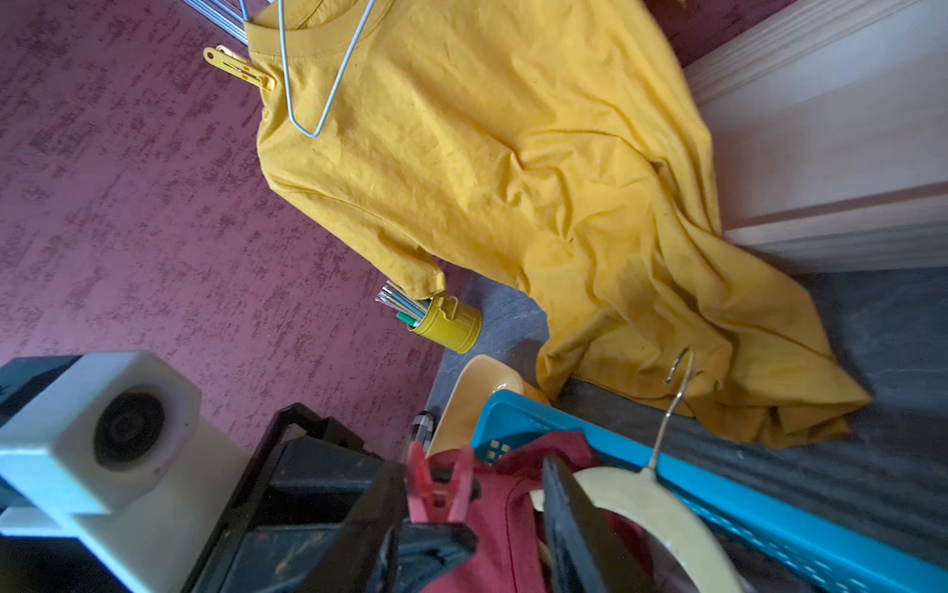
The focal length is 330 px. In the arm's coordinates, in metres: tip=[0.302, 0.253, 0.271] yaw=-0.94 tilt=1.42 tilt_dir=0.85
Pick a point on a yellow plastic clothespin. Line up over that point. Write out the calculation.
Yellow plastic clothespin: pixel (218, 56)
Where the gripper would land: (730, 561)
Error right in the picture ≈ -0.094 m
Error up in the picture ≈ 0.317 m
Picture right, in the arm's axes = (cos(yaw), sin(yaw)) = (cos(-0.94), sin(-0.94)) = (0.590, -0.808)
Picture up, in the arm's axes = (-sin(yaw), cos(yaw)) = (0.808, 0.590)
Move = error right × picture right + error up × picture up = -0.094 × (0.590, -0.808) + 0.317 × (0.808, 0.590) = (0.201, 0.263) m
New position = tip + move = (0.302, 0.253) + (0.201, 0.263) = (0.503, 0.516) m
Distance to move = √(0.201² + 0.263²) = 0.331 m
Already lined up (within 0.02 m)? 0.331 ≥ 0.02, so no
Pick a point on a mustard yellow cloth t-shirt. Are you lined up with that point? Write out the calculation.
Mustard yellow cloth t-shirt: pixel (511, 147)
Where the gripper would land: (730, 561)
Error right in the picture ≈ -0.005 m
Error up in the picture ≈ 0.354 m
Picture right, in the arm's axes = (cos(yaw), sin(yaw)) = (cos(-0.94), sin(-0.94)) = (0.590, -0.808)
Picture up, in the arm's axes = (-sin(yaw), cos(yaw)) = (0.808, 0.590)
Move = error right × picture right + error up × picture up = -0.005 × (0.590, -0.808) + 0.354 × (0.808, 0.590) = (0.283, 0.213) m
New position = tip + move = (0.302, 0.253) + (0.283, 0.213) = (0.585, 0.466) m
Distance to move = √(0.283² + 0.213²) = 0.354 m
Lined up (within 0.02 m)? 0.354 ≥ 0.02, so no
